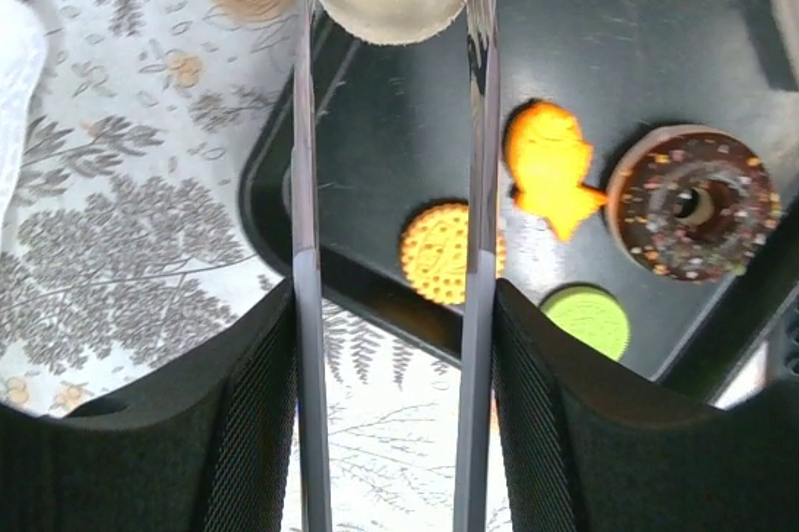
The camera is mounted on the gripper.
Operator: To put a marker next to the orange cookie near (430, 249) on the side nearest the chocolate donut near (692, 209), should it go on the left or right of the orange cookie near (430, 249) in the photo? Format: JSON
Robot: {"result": "right"}
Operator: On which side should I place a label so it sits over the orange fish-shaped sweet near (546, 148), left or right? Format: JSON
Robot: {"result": "right"}
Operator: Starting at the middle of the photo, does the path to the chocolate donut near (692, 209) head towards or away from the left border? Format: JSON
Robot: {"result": "away from"}
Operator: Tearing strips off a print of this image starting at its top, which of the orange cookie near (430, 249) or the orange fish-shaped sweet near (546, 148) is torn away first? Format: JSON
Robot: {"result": "the orange fish-shaped sweet"}
